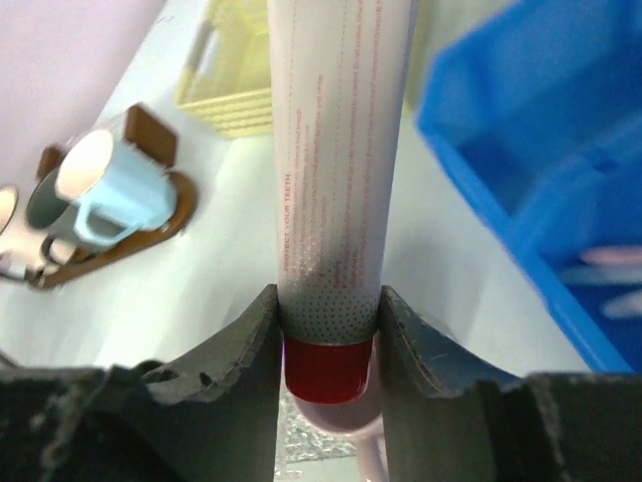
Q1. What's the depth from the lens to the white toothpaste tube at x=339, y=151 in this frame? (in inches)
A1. Somewhere near 4.2 in.

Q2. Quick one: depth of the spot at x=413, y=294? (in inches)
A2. Approximately 15.3 in.

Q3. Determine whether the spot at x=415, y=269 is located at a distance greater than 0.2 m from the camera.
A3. Yes

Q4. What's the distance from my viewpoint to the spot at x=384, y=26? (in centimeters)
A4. Estimated at 10.4 cm.

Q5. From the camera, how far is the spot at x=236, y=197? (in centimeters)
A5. It's roughly 53.9 cm from the lens.

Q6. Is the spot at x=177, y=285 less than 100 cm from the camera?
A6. Yes

